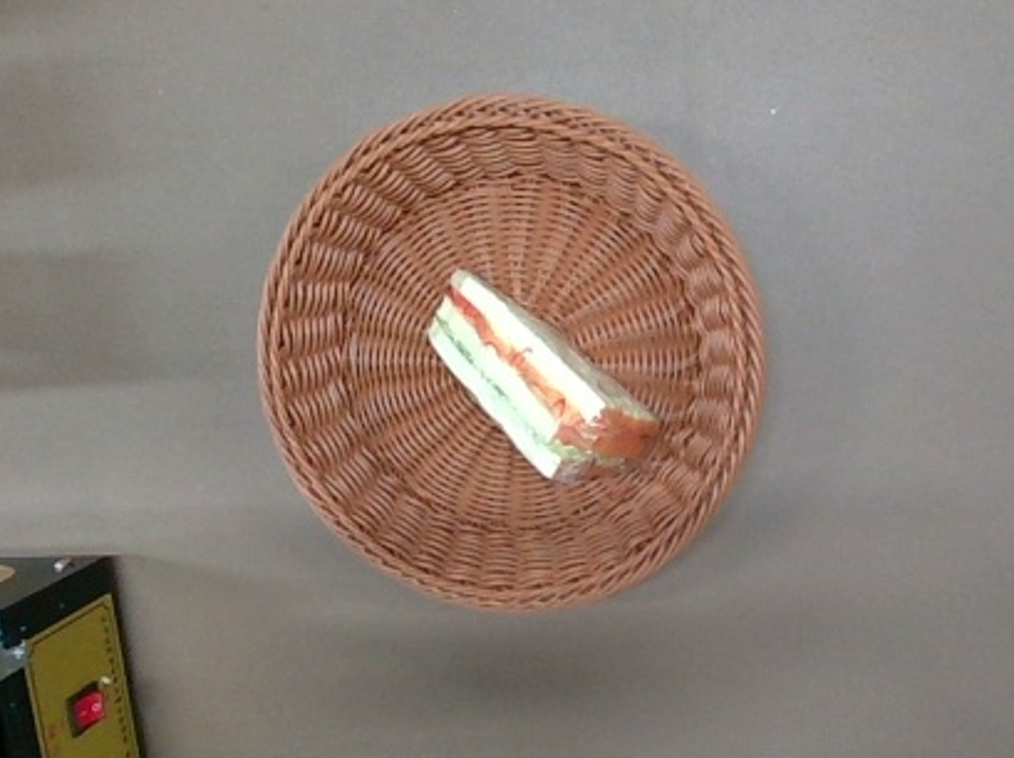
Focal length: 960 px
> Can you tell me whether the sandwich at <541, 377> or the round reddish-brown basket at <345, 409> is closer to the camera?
The sandwich is closer.
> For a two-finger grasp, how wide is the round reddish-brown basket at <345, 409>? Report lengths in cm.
That'd be about 29.0 centimeters.
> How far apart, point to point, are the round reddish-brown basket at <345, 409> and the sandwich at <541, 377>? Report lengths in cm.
About 16.3 centimeters, straight-line.
